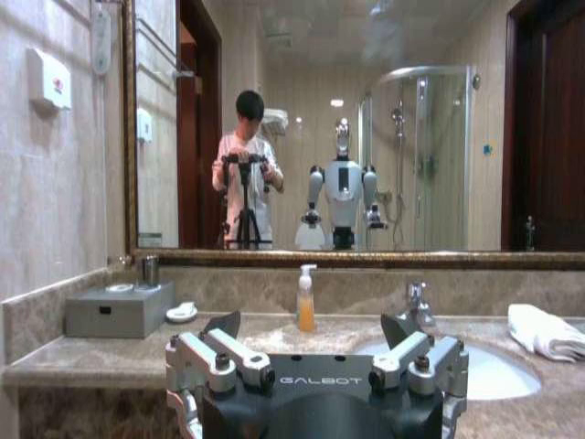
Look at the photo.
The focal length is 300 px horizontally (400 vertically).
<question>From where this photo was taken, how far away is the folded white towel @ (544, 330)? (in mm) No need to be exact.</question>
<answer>775 mm</answer>
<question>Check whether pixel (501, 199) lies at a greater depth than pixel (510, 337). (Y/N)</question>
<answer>Y</answer>
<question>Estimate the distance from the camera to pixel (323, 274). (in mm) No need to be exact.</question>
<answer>1055 mm</answer>
